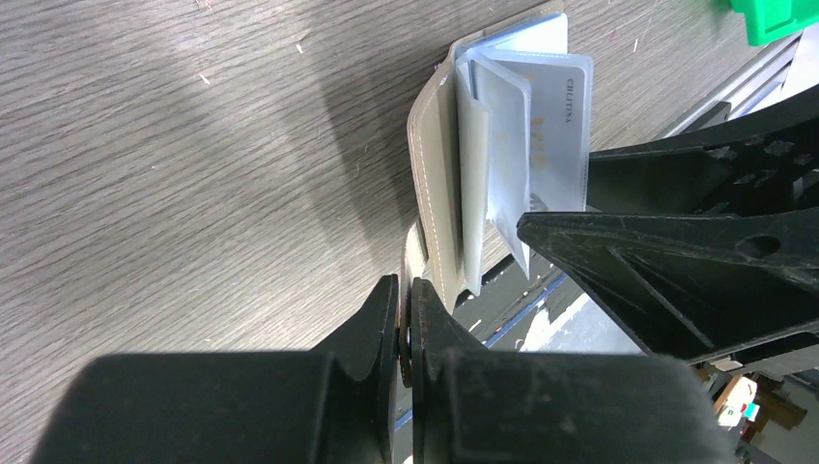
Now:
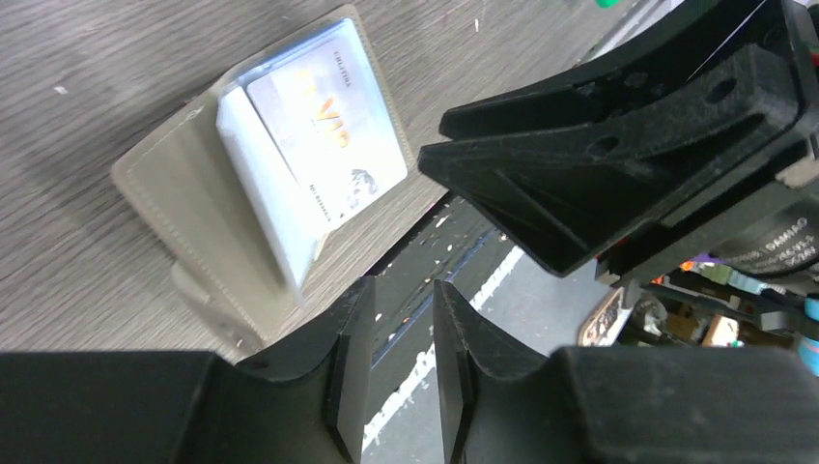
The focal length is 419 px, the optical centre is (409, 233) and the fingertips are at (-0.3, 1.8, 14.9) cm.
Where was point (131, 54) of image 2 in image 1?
[362, 23]
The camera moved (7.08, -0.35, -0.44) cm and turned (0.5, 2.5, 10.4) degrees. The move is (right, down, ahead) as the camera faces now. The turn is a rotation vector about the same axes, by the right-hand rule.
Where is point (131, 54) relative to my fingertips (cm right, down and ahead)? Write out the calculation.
Same point in image 1: (362, 23)
Lens distortion: small
With the camera's turn undone = (362, 23) rotated by (-0.5, -2.5, -10.4) degrees = (307, 40)
Parallax in x = 307 - 131 = 176 px
Pixels from centre = 307 - 409 = -102 px
Depth = (focal length * move right - pixels from centre * move ahead) / parallax = (419 * 7.08 - (-102) * (-0.44)) / 176 = (2966.52 - 44.88) / 176 = 2921.64 / 176 = 16.6 cm
Right of the camera: about -11.2 cm
Down from the camera: about -7.2 cm
Offset = (right, down, depth) - fingertips = (-11.2, -7.2, 16.6) - (-0.3, 1.8, 14.9) = (-10.9, -9.0, 1.7) cm
Between the fingers? no
